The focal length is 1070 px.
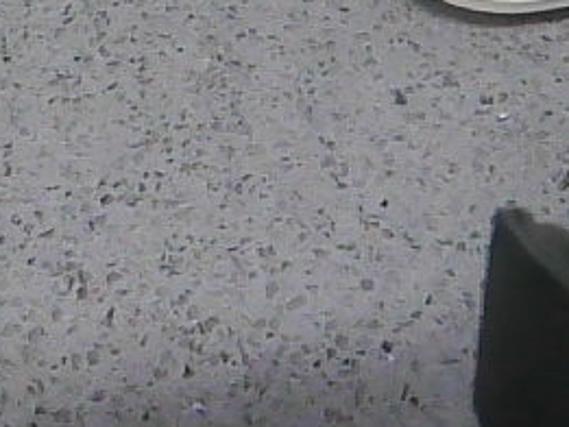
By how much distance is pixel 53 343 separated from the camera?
22.4 centimetres

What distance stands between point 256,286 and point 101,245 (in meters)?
0.04

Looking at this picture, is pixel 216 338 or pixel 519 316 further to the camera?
pixel 216 338

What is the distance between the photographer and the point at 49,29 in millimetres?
258

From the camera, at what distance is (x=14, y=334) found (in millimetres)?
224

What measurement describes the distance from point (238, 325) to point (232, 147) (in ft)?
0.14

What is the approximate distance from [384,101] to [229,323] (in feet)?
0.21

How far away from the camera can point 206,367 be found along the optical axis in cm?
22.4

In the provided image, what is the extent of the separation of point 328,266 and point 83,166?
2.33 inches

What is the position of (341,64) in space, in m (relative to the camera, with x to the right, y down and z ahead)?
(0.014, -0.036, 0.257)

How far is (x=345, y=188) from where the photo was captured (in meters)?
0.24

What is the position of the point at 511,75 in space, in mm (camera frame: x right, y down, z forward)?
(54, -33, 258)

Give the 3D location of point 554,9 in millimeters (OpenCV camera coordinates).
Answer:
(67, -51, 266)

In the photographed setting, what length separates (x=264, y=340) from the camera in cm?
22.7

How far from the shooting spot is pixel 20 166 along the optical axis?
0.24 m

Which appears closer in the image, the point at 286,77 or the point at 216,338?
the point at 216,338

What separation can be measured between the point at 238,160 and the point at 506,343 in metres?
0.14

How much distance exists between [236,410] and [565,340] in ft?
0.42

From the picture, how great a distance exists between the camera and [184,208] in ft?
0.78

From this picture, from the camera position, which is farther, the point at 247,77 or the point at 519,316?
the point at 247,77

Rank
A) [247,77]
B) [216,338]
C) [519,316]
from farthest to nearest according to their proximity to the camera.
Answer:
[247,77], [216,338], [519,316]

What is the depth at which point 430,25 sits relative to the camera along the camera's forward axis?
26.3cm

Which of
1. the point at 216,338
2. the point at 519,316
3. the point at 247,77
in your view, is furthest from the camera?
the point at 247,77
